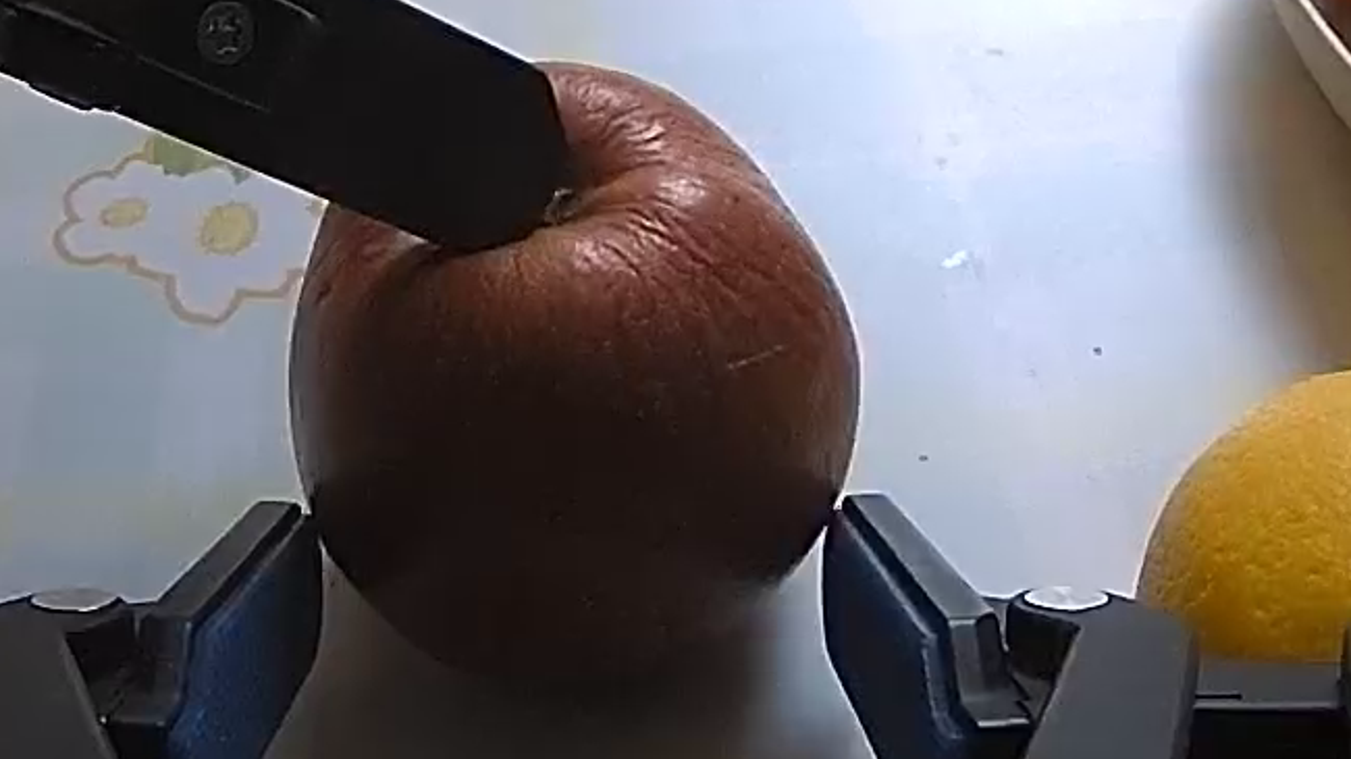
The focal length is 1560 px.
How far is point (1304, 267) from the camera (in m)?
0.210
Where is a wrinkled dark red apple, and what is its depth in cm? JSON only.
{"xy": [580, 439], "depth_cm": 11.9}
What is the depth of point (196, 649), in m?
0.098
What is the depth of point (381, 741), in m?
0.168
